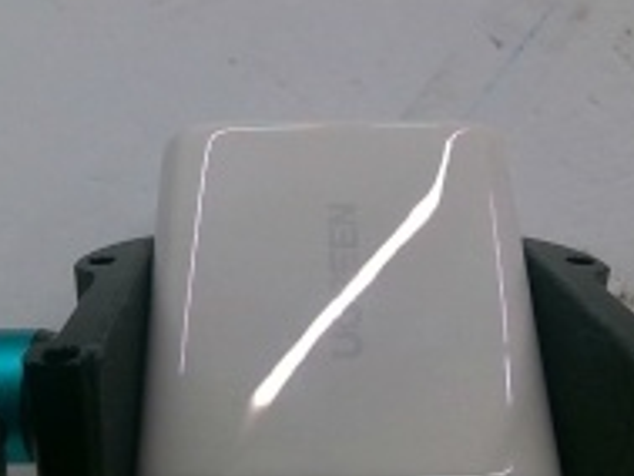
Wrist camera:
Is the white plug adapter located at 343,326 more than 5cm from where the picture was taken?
Yes

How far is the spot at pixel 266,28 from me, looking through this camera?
14.6cm

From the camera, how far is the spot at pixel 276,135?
8.8cm

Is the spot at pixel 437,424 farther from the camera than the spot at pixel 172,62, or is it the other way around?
The spot at pixel 172,62

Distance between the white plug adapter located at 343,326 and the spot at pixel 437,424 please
1.3cm

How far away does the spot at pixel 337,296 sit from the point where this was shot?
7.7cm

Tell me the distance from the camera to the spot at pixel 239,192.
8.3cm

